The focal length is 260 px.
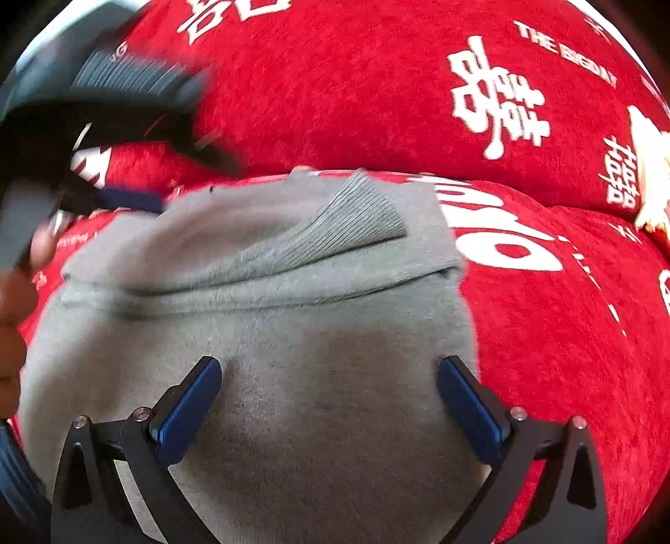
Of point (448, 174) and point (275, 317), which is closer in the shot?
point (275, 317)

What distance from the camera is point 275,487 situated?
0.08 meters

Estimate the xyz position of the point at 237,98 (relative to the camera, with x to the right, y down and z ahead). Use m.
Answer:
(-0.133, -0.271, 0.284)

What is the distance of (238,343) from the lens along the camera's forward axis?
0.13 meters

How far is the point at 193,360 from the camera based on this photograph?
0.12m

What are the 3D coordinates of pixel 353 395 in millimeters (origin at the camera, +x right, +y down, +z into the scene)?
(11, 49, 108)

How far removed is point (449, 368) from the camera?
94 mm

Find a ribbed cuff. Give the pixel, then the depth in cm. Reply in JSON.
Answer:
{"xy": [356, 218], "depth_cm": 14.8}

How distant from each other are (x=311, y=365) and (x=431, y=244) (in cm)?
11.2

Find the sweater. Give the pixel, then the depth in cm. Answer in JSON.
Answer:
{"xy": [335, 318], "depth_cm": 13.9}

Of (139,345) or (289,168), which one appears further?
(289,168)

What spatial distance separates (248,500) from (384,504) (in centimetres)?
5.5

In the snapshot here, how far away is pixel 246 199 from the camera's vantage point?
282mm

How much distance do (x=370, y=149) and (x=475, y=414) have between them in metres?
0.35

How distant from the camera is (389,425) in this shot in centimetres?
9.6

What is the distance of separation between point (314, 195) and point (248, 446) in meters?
0.24

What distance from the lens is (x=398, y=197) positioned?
23.1 centimetres

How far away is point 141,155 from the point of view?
0.33 m

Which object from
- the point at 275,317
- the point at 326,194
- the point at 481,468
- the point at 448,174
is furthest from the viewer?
the point at 448,174
